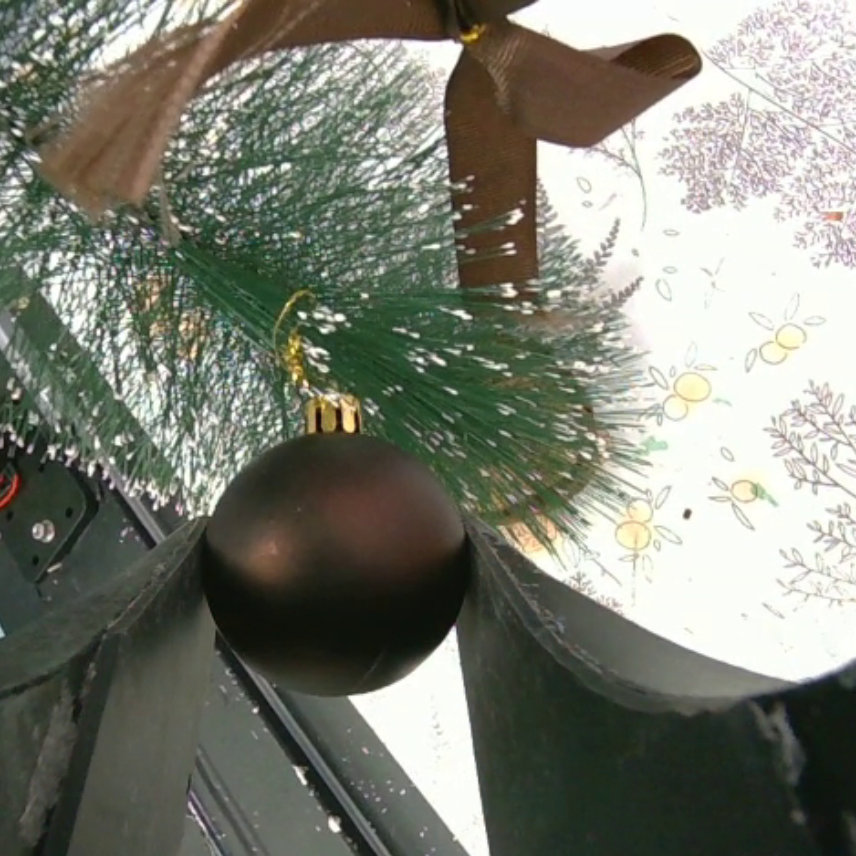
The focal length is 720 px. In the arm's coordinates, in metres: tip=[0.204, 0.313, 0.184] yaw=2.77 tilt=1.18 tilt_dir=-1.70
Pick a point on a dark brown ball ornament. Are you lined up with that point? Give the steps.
Dark brown ball ornament: at (334, 548)
Where the gripper would land if lowered straight down: (330, 538)
Offset right in the picture: about 0.017 m
Offset up in the picture: about -0.005 m
Picture right, in the arm's axes = (cos(yaw), sin(yaw)) = (cos(2.77), sin(2.77)) = (-0.932, 0.363)
Picture up, in the arm's axes = (-sin(yaw), cos(yaw)) = (-0.363, -0.932)
Move = offset right * picture right + offset up * picture up = 0.017 * (-0.932, 0.363) + (-0.005) * (-0.363, -0.932) = (-0.014, 0.011) m
New position = tip + move = (0.204, 0.313) + (-0.014, 0.011) = (0.190, 0.324) m
Distance to move = sqrt((-0.014)^2 + 0.011^2) = 0.018 m
Lined up (within 0.02 m)? 0.018 < 0.02, so yes
